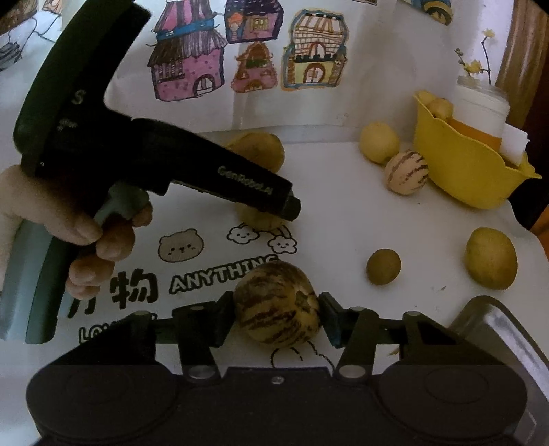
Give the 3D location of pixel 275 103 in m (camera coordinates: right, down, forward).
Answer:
(-0.003, -0.153, 0.266)

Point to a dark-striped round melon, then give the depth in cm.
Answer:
(277, 303), 11.6 cm

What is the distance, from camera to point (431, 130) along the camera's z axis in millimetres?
254

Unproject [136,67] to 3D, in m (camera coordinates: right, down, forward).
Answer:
(-0.140, -0.168, 0.184)

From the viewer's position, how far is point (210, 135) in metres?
0.272

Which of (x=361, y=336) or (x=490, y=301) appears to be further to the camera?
(x=490, y=301)

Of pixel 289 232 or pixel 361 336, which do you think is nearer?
pixel 361 336

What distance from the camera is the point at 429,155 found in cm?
27.7

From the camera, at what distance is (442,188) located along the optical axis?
0.929ft

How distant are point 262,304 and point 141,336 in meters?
0.060

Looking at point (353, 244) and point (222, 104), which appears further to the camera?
point (222, 104)

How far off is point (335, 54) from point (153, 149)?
10.32 inches

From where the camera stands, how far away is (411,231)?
240 mm

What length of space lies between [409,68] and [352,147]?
0.158 metres

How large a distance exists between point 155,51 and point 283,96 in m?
0.152

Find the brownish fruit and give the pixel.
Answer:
(257,219)

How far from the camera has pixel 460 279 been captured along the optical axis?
7.97 inches

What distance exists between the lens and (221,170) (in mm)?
102

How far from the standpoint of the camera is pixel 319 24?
206 millimetres
